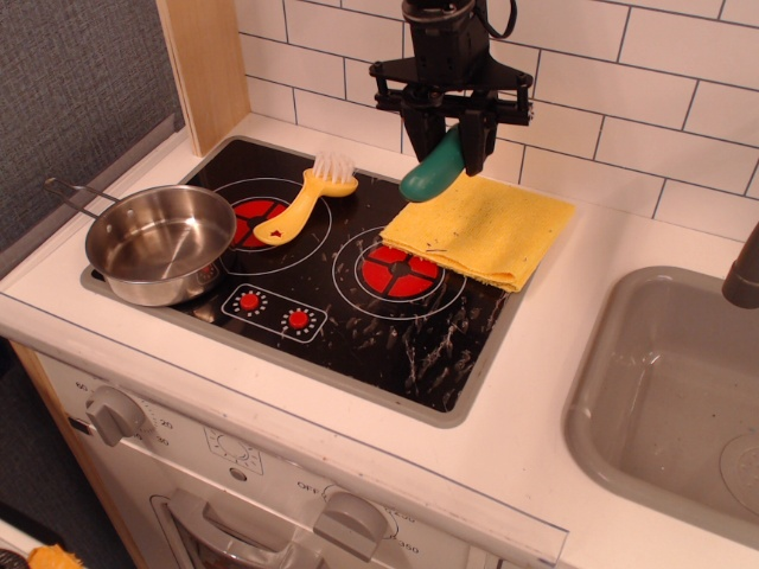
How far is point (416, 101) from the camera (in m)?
0.444
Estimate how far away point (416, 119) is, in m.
0.448
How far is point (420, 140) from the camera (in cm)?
46.0
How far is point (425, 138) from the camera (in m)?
0.457
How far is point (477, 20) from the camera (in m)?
0.418
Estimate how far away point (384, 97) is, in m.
0.460
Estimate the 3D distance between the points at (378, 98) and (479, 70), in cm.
7.0
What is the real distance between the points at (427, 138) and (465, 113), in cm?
3.6
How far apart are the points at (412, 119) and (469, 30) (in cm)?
6.5
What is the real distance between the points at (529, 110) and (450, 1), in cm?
8.1
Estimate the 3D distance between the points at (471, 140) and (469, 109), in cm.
2.1
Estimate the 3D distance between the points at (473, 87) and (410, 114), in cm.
4.7
